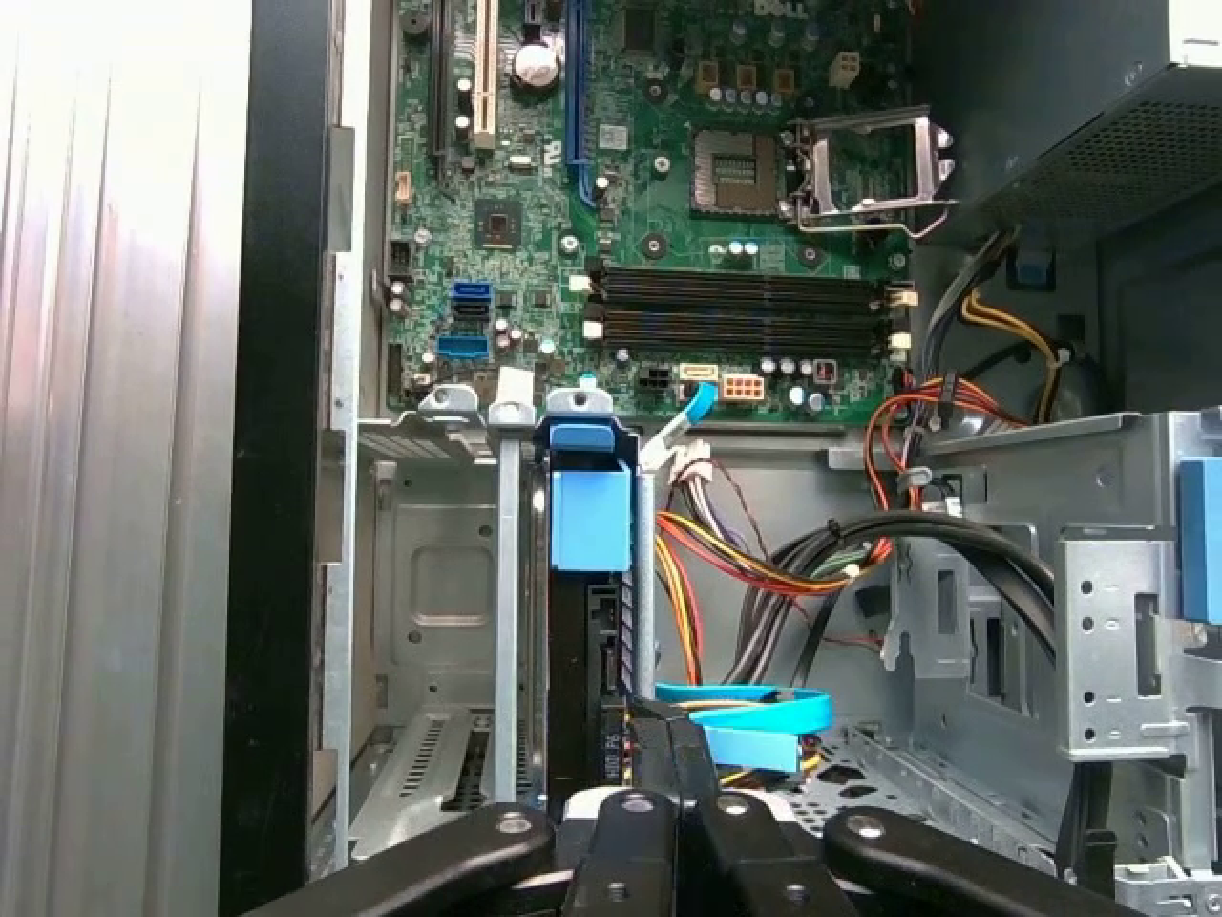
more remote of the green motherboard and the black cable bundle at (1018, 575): green motherboard
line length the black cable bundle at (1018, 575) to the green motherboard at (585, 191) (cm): 23.3
